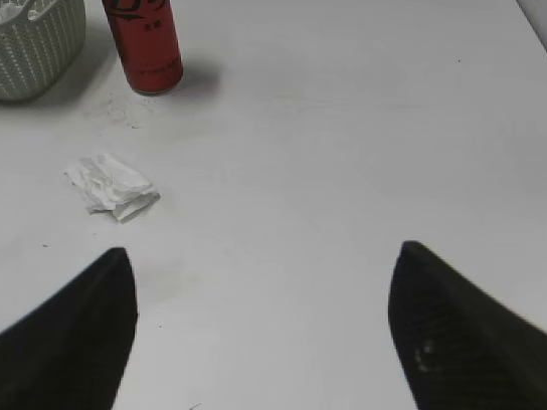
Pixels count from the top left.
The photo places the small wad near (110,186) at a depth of 14.9 inches.
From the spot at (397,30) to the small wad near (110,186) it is 12.8 inches.
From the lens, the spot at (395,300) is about 4.7 inches away.
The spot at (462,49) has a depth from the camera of 18.9 inches.
